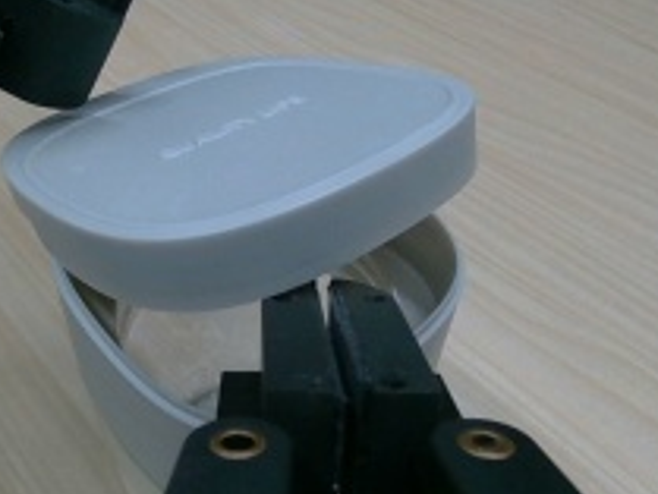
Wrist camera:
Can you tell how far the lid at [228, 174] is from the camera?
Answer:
About 10 cm.
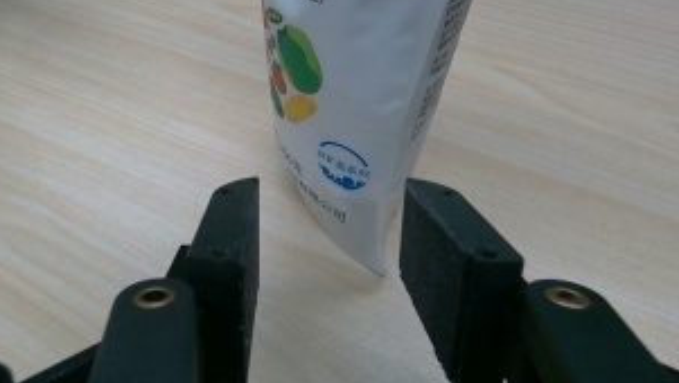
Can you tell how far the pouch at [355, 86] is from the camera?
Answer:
About 12 cm.
